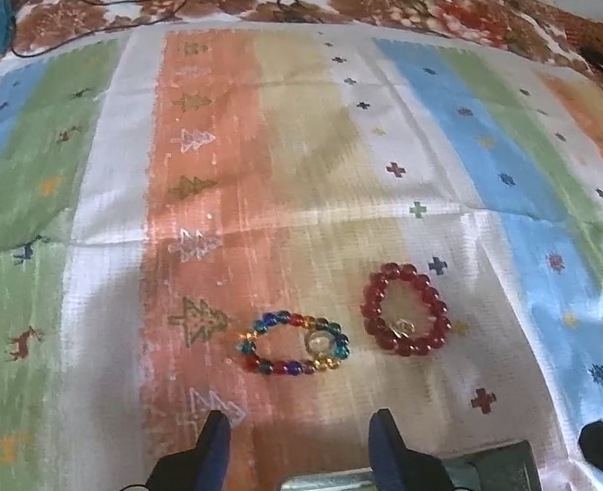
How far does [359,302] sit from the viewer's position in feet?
0.971

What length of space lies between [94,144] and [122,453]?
0.997ft

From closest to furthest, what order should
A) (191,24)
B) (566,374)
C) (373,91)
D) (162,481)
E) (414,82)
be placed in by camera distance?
(162,481), (566,374), (373,91), (414,82), (191,24)

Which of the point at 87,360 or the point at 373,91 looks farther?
the point at 373,91

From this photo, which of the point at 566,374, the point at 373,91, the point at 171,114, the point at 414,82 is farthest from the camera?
the point at 414,82

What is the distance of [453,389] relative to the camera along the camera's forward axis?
0.261 metres

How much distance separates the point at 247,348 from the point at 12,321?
18.7 cm

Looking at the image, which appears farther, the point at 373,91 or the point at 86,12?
the point at 86,12

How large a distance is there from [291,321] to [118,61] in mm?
439

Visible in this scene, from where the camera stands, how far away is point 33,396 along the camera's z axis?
8.60 inches

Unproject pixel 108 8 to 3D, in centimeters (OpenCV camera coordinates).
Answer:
(-34.1, -45.4, 59.6)

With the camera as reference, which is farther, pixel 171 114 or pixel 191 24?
pixel 191 24

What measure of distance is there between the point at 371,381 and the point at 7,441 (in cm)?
25.6

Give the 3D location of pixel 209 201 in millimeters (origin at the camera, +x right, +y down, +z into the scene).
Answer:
(-77, -39, 340)

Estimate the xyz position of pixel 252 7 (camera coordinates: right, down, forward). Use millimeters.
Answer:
(-82, -421, 622)

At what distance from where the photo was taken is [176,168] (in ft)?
1.183

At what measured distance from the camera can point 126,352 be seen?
248 millimetres

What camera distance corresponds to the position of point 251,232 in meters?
0.325

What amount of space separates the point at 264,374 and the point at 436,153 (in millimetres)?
297

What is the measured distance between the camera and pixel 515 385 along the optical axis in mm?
260

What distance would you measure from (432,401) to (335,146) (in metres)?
0.257

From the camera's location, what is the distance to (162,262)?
11.73 inches

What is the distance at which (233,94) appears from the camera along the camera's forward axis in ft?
1.449
